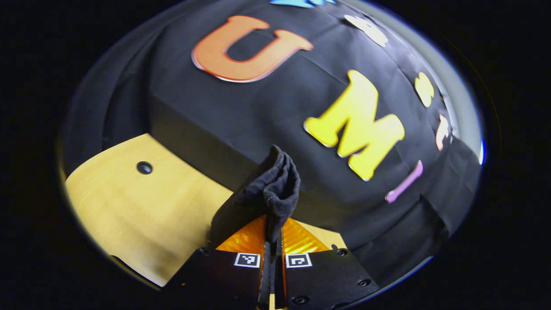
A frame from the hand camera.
greater camera distance (point (248,135), point (347,225)) - Point (347,225)
Euclidean distance point (372,89) to point (248,135) - 44.3 cm
camera range to point (207,145) - 38.2 cm
point (261,82) distance to camera - 33.0 cm
direct distance point (173,134)–point (320,199) - 57.0 cm
